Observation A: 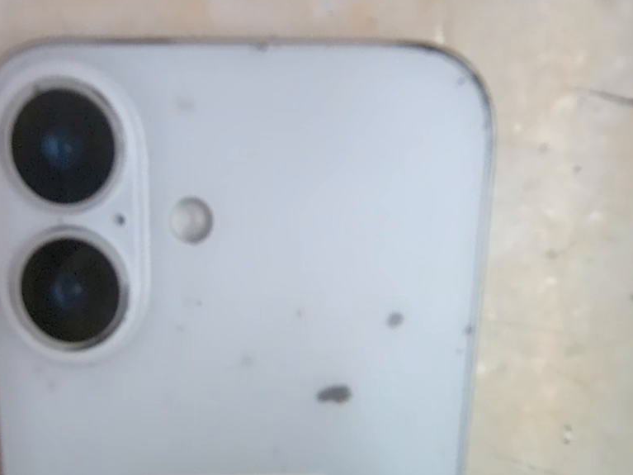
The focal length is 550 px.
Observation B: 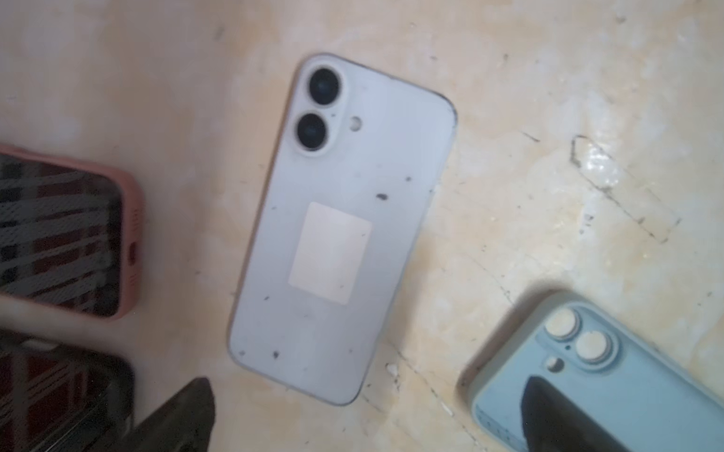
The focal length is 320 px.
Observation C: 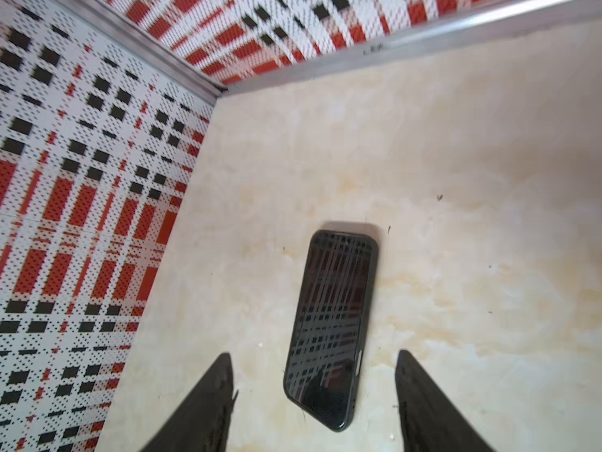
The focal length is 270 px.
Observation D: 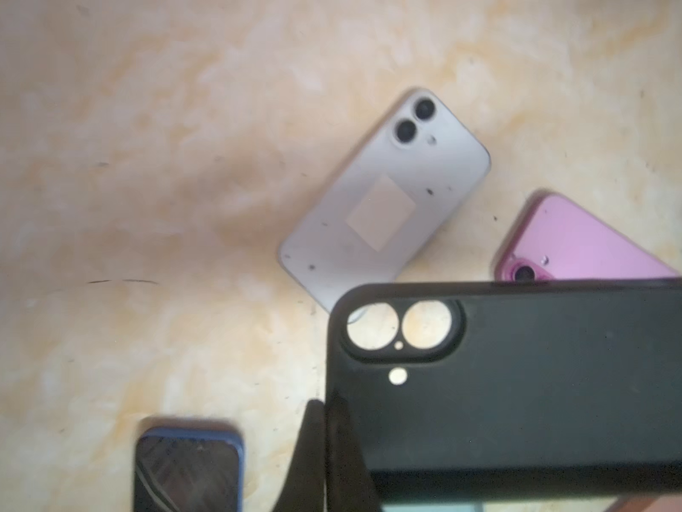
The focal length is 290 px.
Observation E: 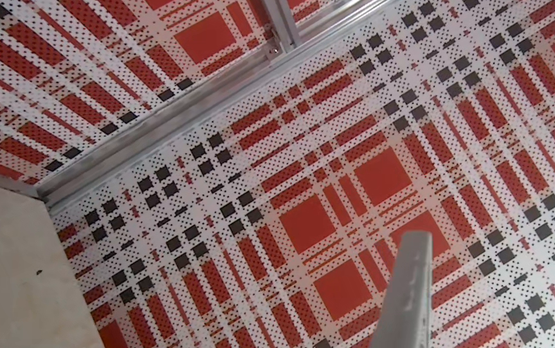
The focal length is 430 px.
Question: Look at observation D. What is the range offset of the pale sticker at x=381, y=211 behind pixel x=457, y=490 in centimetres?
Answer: 9.2 cm

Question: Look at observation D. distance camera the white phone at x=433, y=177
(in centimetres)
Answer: 19.4 cm

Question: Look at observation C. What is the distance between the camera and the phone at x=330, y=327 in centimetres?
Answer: 24.5 cm

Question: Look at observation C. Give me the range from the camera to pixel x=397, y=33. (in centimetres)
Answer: 30.7 cm

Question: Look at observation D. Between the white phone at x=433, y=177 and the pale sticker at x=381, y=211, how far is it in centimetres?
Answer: 4.0 cm

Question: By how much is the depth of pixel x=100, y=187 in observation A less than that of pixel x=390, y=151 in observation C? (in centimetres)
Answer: 18.4 cm

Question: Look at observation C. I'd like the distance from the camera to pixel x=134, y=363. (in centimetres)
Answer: 50.0 cm

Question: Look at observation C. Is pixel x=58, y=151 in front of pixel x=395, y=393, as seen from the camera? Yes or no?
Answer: no

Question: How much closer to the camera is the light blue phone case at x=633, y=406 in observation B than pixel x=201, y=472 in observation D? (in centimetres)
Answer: 4.0 cm

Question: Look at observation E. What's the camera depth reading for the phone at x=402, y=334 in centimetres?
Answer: 9.8 cm

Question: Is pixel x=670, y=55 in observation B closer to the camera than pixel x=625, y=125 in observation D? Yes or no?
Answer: yes

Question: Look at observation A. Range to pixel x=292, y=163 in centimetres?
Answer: 7.7 cm

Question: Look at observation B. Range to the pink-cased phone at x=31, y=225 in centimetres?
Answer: 16.3 cm

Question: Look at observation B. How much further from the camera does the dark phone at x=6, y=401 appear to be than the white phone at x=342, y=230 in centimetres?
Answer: 3.7 cm

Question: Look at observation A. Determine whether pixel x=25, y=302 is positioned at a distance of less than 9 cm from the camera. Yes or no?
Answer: yes

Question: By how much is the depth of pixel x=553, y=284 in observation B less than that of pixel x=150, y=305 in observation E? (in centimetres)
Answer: 58.6 cm

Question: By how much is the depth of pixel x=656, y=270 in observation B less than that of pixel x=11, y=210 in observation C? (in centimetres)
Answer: 29.4 cm

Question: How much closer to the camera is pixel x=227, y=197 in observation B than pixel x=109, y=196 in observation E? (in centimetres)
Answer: 64.5 cm

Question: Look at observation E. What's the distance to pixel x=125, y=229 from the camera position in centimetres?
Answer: 77.8 cm

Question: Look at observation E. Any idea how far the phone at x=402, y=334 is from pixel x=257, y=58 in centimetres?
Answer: 70.2 cm

